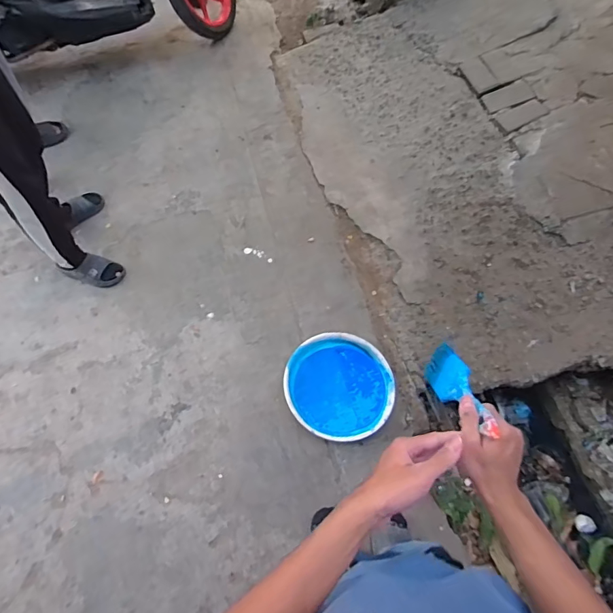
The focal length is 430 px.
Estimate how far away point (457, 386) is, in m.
0.604
